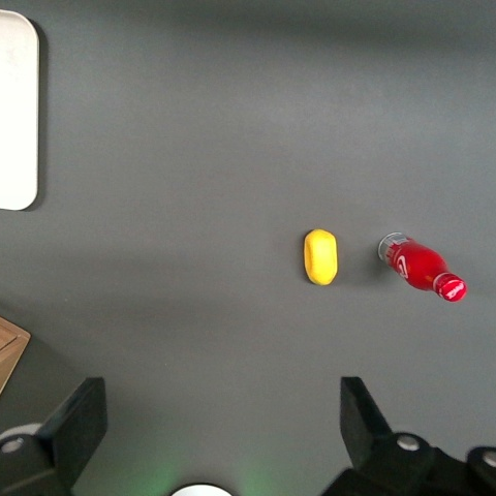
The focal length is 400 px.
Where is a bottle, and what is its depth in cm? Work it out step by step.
Location: (419, 264)
Endpoints: (413, 285), (432, 251)
Size in pixels = √((432 - 413)² + (285 - 251)²) = 39 px
True size ≈ 4.9 cm
Distance = focal length × true size / size in pixels = 400 × 4.9 / 39 = 50.3 cm
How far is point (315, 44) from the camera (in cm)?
53.5
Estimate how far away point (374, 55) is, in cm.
53.7
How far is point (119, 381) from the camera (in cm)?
65.0
